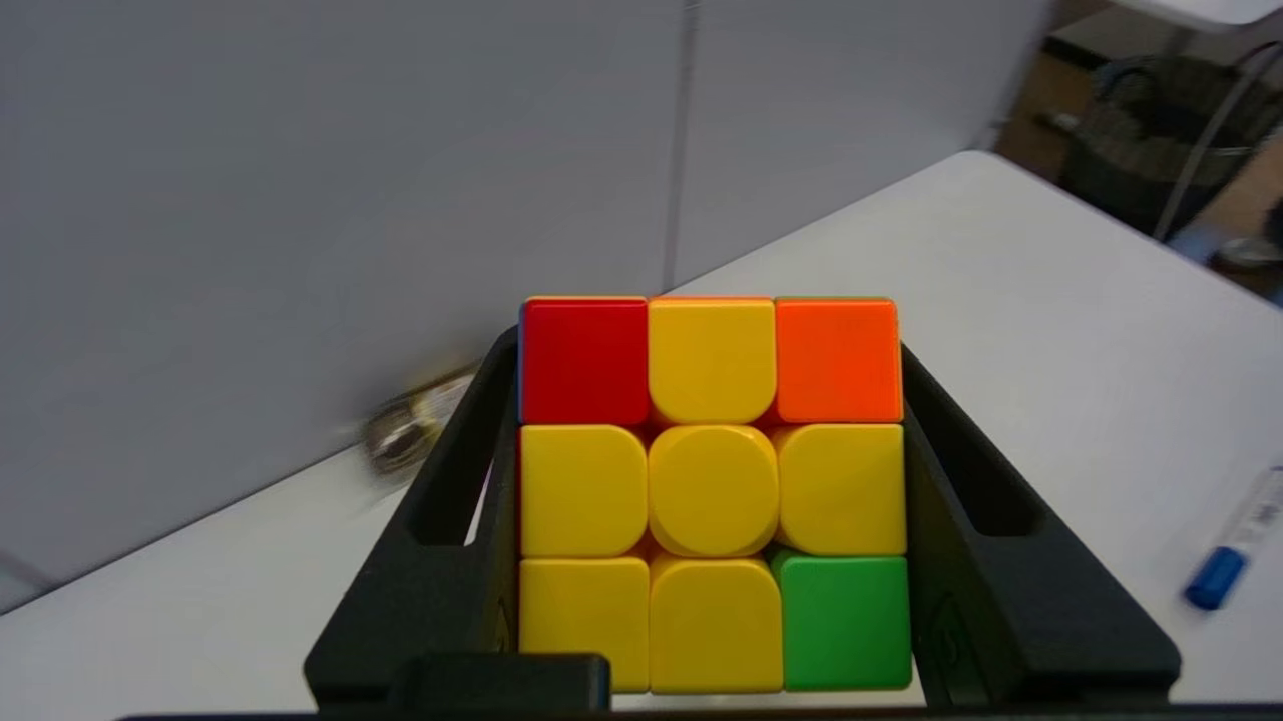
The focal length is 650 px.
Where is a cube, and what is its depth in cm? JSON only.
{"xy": [844, 594], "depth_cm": 9.5}
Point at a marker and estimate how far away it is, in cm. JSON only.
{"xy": [1223, 567], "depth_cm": 35.5}
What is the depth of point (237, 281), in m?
0.294
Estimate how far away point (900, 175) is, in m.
0.609
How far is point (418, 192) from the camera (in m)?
0.320
